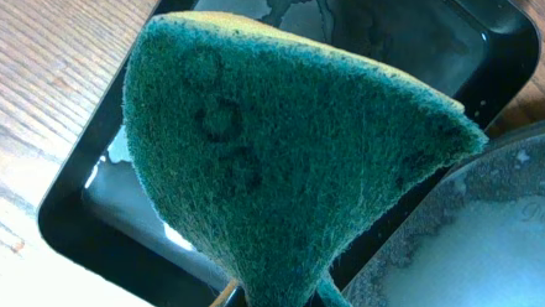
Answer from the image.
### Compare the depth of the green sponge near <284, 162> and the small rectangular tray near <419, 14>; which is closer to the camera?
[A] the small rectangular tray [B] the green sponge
B

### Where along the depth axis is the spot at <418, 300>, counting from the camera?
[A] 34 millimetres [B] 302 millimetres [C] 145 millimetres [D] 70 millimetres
B

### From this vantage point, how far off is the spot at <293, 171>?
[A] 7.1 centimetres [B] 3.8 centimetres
A

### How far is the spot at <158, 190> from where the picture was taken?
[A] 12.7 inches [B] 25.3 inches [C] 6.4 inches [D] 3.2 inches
D

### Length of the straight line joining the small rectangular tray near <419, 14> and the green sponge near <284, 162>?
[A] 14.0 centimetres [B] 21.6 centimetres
B

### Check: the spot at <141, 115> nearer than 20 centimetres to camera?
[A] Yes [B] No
A

